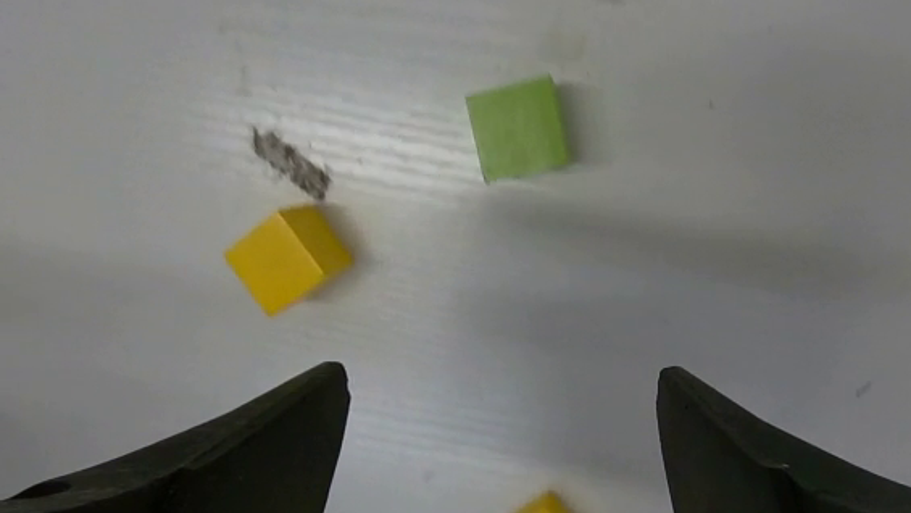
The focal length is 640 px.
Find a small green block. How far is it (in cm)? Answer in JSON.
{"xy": [515, 118], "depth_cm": 18.0}
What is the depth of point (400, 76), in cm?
20.2
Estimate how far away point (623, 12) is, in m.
0.190
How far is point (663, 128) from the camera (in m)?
0.196
